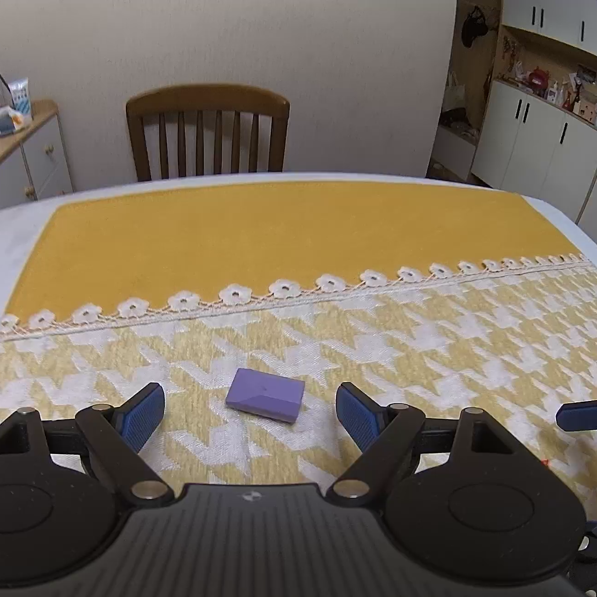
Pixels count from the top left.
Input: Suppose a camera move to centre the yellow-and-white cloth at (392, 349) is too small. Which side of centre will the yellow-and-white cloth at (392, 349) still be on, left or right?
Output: Right
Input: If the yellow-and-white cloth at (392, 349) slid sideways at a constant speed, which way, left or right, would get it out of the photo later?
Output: Left
